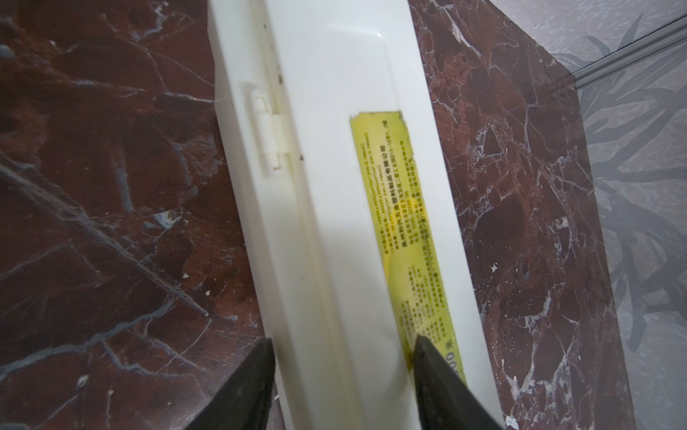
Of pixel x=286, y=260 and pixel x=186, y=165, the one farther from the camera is pixel x=186, y=165.
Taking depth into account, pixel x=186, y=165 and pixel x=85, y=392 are twelve centimetres apart.
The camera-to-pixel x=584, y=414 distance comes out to thirty-five centimetres.
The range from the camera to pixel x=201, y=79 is sixteen centimetres.
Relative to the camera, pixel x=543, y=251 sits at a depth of thirty-six centimetres.
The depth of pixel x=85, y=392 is eleven centimetres.
